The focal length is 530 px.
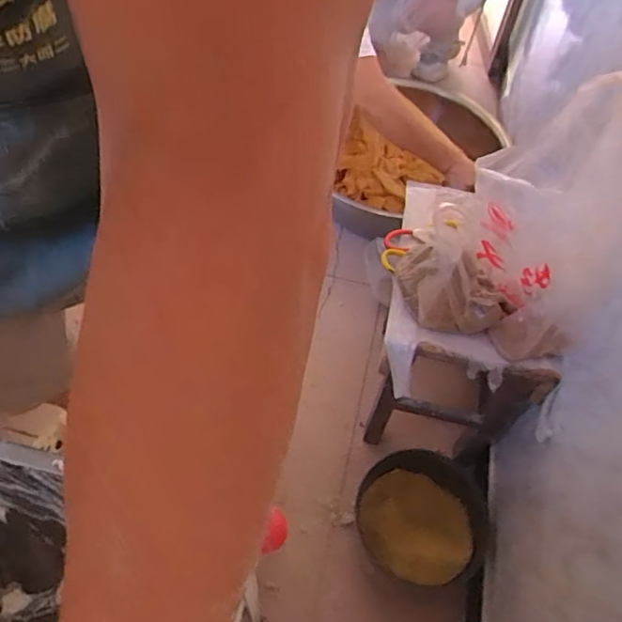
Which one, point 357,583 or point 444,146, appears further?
point 444,146

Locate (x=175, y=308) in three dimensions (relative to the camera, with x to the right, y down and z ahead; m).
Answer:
(-0.041, -0.001, 0.160)

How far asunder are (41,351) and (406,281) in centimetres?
54.2

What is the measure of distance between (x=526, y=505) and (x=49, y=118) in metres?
0.832

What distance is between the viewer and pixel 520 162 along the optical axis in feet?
2.772

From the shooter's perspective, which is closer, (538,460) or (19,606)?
(19,606)

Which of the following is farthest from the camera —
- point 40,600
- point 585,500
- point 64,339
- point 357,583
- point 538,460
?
point 357,583

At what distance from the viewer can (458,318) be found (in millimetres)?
799

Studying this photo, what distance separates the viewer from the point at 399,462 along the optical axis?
1.042 m

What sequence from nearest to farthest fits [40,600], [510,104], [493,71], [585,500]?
[40,600]
[585,500]
[510,104]
[493,71]

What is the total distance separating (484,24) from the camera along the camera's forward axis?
6.581 ft

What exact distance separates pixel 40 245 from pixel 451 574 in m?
0.804

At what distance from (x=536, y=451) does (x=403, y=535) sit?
0.288 metres

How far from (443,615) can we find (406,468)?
25.6cm

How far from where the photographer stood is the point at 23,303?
1.816 ft

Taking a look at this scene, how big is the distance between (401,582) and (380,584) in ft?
0.128

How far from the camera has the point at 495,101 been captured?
67.92 inches

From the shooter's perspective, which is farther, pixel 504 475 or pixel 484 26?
pixel 484 26

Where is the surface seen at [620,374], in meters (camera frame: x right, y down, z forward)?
(0.372, 0.076, 0.641)

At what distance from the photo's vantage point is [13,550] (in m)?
0.531

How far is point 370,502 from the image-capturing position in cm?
100.9

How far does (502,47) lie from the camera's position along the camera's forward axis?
6.174ft

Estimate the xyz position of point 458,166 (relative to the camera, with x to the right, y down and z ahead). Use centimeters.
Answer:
(30.7, -30.1, 111.4)
